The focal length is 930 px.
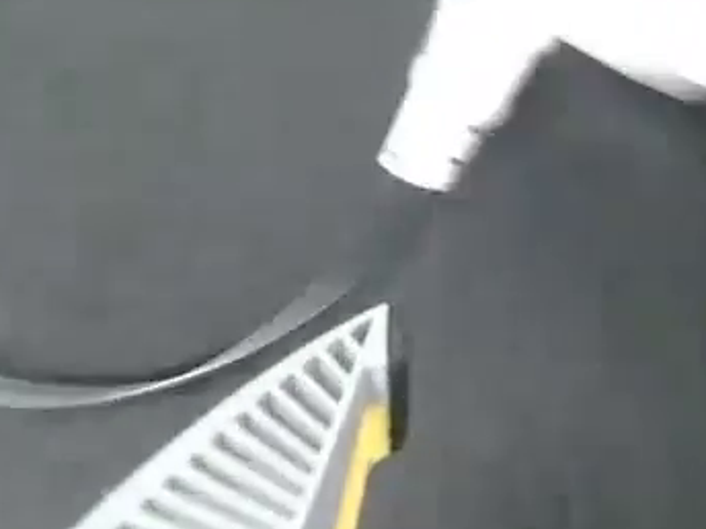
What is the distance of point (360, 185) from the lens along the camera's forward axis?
0.579 ft

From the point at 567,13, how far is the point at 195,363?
9.3 cm

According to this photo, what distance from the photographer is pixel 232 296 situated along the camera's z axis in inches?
7.04

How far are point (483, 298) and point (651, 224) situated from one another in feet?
0.117

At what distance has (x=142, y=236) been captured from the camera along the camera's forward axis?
0.179m

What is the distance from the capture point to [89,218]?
17.9 centimetres

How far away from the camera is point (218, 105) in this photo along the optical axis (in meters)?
0.176

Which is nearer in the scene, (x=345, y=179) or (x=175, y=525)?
(x=175, y=525)

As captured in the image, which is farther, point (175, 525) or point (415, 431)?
point (415, 431)

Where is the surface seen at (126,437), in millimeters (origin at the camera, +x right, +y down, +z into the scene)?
(-41, 32, 181)

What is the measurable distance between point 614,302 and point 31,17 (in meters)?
0.122

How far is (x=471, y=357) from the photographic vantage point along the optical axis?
178mm

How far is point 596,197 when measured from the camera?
17.5cm

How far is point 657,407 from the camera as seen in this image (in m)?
0.178

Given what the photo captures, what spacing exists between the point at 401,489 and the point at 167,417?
4.6cm

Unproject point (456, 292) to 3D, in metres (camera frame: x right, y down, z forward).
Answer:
(0.020, 0.005, 0.177)

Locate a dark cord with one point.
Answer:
[56, 394]
